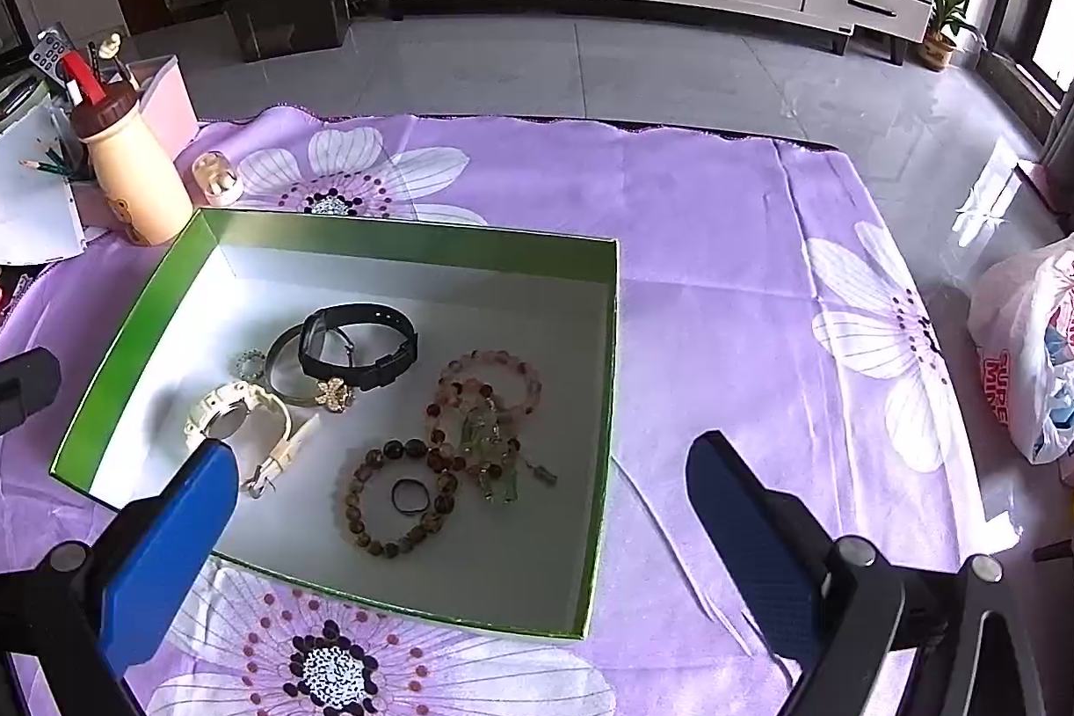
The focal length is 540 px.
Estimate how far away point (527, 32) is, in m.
1.602
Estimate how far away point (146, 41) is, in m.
2.048
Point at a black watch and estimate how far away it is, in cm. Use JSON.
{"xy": [378, 374], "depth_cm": 30.8}
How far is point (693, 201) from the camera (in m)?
0.413
